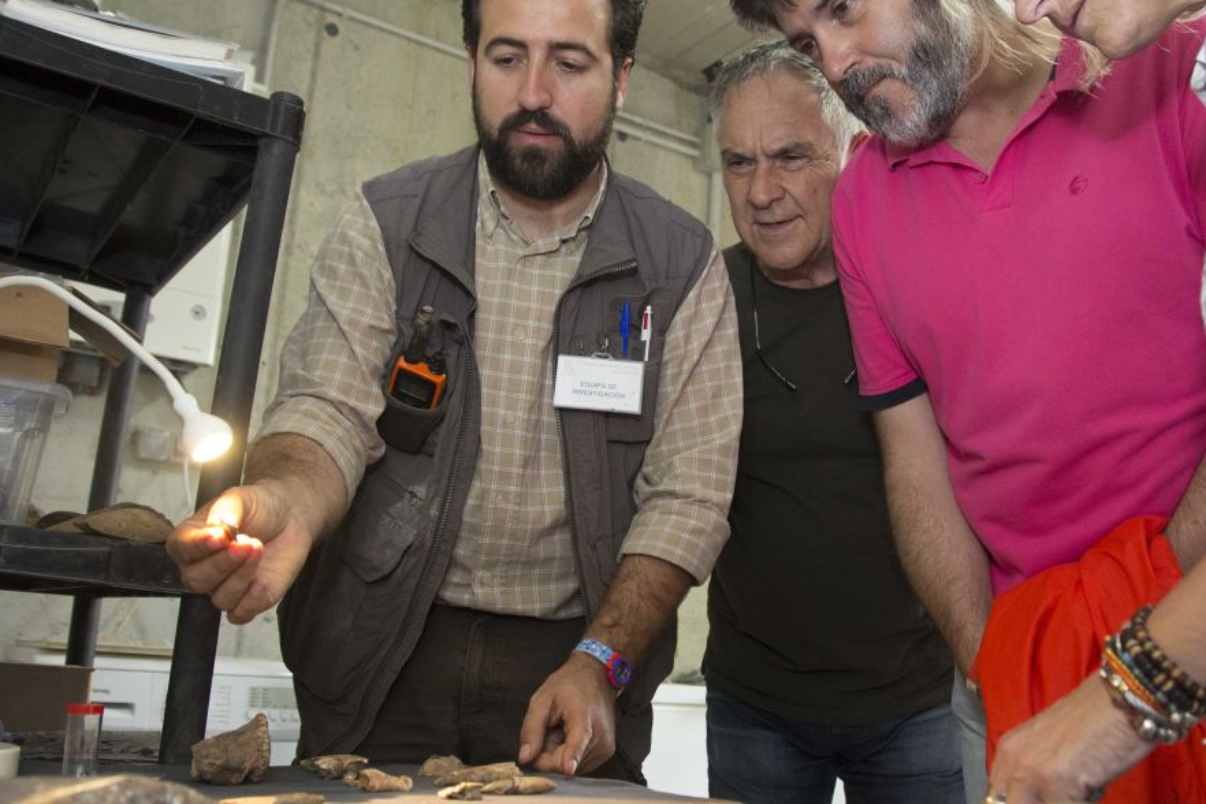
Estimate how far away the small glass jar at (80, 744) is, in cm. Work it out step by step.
Endpoints: (86, 702), (79, 777)
True size ≈ 7.9 cm
Size in pixels = √((86 − 79)² + (777 − 702)²) = 75 px
Focal length ≈ 1210 px
Distance = focal length × true size / size in pixels = 1210 × 7.9 / 75 = 127.5 cm
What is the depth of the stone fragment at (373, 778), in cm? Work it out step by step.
Endpoints: (343, 777), (412, 785)
True size ≈ 6.4 cm
Size in pixels = √((412 − 343)² + (785 − 777)²) = 69 px
Distance = focal length × true size / size in pixels = 1210 × 6.4 / 69 = 112.2 cm
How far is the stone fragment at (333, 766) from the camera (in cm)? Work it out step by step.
Endpoints: (299, 767), (368, 763)
True size ≈ 6.8 cm
Size in pixels = √((368 − 299)² + (767 − 763)²) = 69 px
Distance = focal length × true size / size in pixels = 1210 × 6.8 / 69 = 119.2 cm
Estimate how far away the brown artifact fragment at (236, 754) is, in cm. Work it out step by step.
Endpoints: (191, 777), (271, 740)
True size ≈ 8.3 cm
Size in pixels = √((271 − 191)² + (777 − 740)²) = 88 px
Distance = focal length × true size / size in pixels = 1210 × 8.3 / 88 = 114.1 cm
